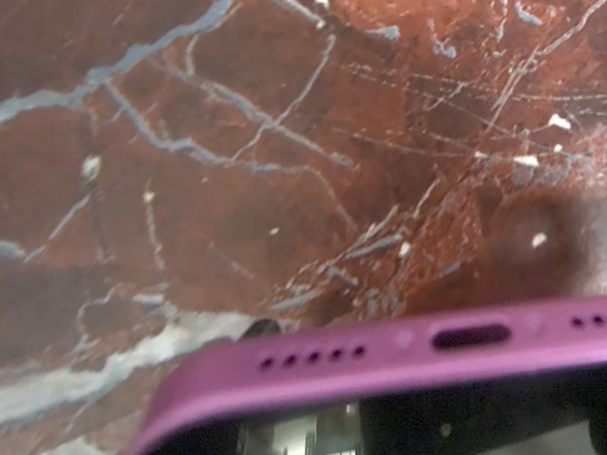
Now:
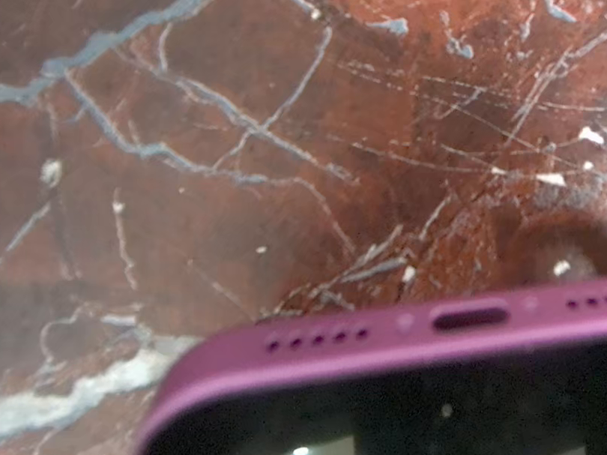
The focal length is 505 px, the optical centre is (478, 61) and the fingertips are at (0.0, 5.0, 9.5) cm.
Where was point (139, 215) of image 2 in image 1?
[167, 203]
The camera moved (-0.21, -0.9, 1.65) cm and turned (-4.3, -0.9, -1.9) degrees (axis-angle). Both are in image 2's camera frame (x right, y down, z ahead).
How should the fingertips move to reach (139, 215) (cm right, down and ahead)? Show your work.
Match in image 1: (167, 203)
Lens distortion: small
Without the rotation = (167, 203) rotated by (4.3, 0.9, 1.9) degrees = (179, 152)
Shift in y = 152 − 215 = -63 px
Pixels from centre = 152 − 61 = 91 px
Depth = (focal length × move down − pixels from centre × move ahead) ÷ shift = (505 × (-0.9) − 91 × 1.65) ÷ (-63) = (-454.5 − 150.15) ÷ (-63) = -604.65 ÷ (-63) = 9.6 cm
Right of the camera ≈ -6.5 cm
Down from the camera ≈ 2.7 cm
Offset = (right, down, depth) − fingertips = (-6.5, 2.7, 9.6) − (0.0, 5.0, 9.5) = (-6.5, -2.3, 0.1) cm
Between the fingers? no
